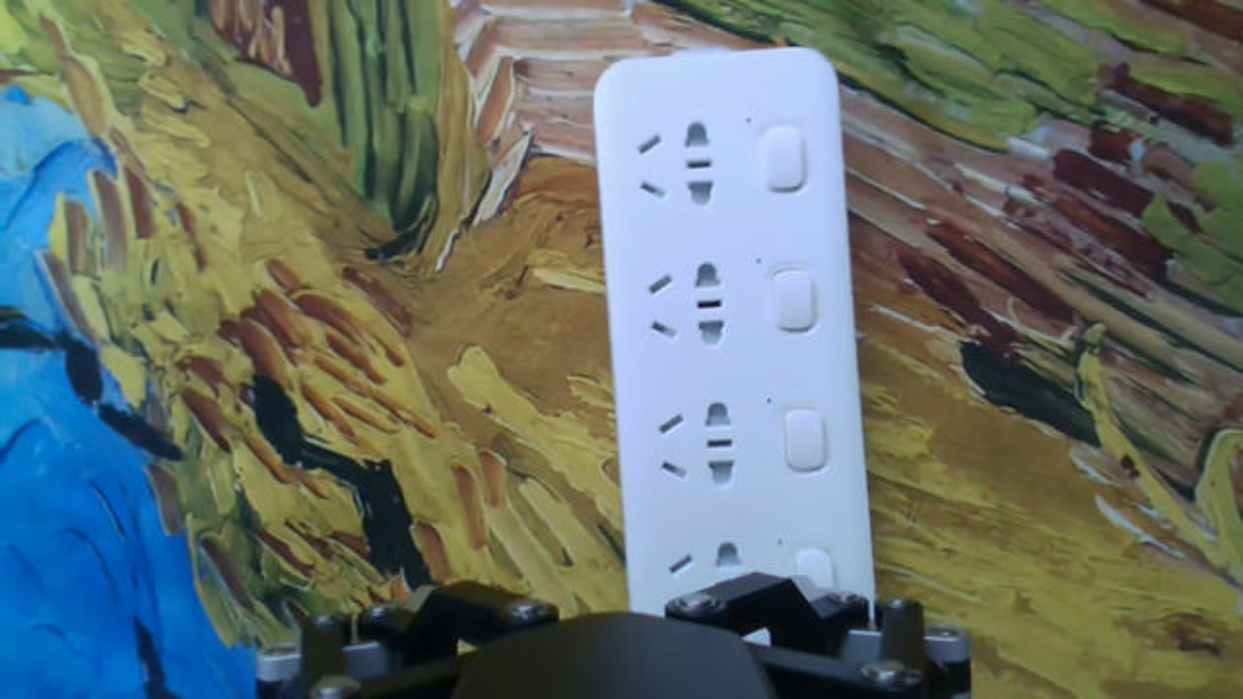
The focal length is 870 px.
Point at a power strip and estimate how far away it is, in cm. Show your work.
Location: (719, 127)
Opposite edges: (612, 337), (850, 320)
Apparent span = sqrt((850 - 612)^2 + (337 - 320)^2) = 239 px
Real span ≈ 7.1 cm
Depth = focal length * real span / apparent span = 870 * 7.1 / 239 = 25.8 cm
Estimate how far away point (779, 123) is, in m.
0.261
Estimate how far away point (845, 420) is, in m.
0.262
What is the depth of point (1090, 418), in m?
0.292
